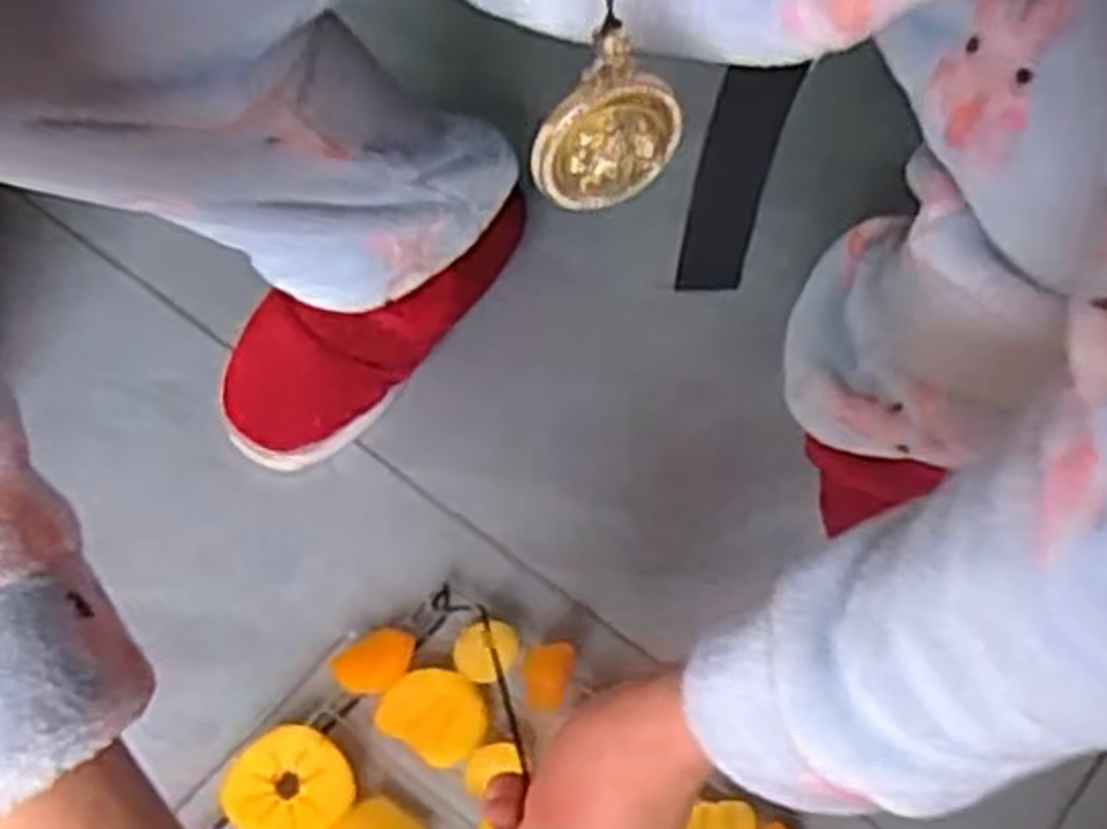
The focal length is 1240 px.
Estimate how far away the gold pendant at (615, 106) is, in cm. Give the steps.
Edges: (652, 70), (560, 208)
Real span ≈ 3.7 cm
Apparent span = √((652 - 560)² + (208 - 70)²) = 166 px
Depth = focal length · real span / apparent span = 1240 · 3.7 / 166 = 27.6 cm
